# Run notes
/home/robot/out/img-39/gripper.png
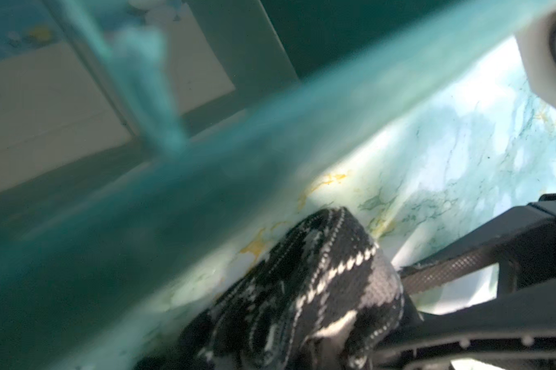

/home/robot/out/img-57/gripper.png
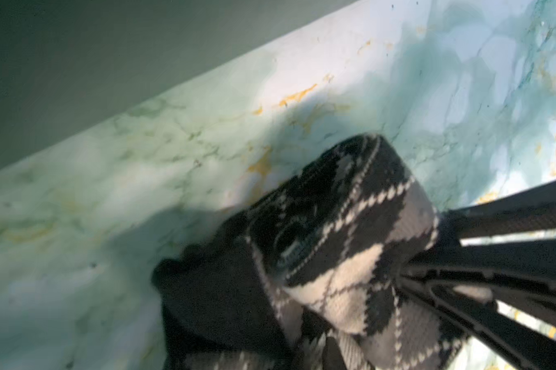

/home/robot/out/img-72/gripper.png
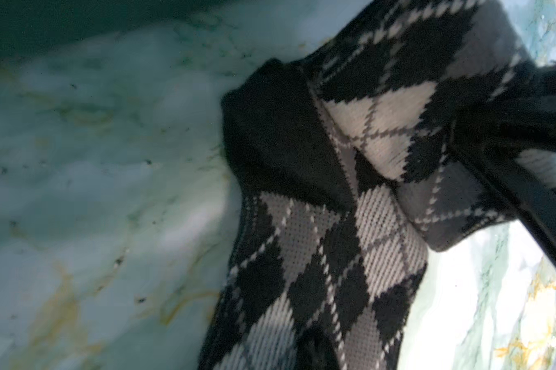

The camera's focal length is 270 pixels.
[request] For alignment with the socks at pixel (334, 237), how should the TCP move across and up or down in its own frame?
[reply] Slide 0.3 inches right and 1.3 inches up.
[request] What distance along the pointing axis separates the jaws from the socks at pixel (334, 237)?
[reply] Roughly 0.6 inches.
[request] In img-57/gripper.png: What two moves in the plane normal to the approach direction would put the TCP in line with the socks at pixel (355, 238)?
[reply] It needs 0.5 inches right and 1.6 inches up.
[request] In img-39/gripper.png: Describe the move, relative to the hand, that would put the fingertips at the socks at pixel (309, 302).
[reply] 0.0 inches left, 1.1 inches up and 0.2 inches back to get there.
